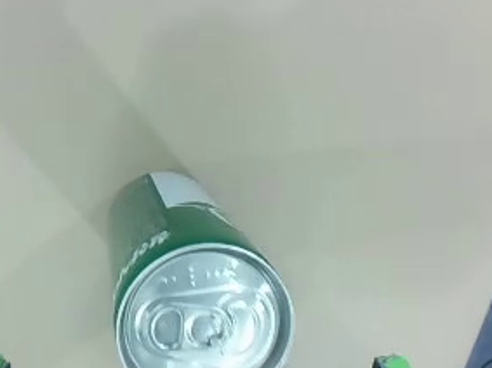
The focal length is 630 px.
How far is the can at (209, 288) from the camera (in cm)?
17.2
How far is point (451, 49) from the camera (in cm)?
30.6
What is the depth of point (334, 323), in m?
0.330
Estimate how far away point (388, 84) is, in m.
0.305
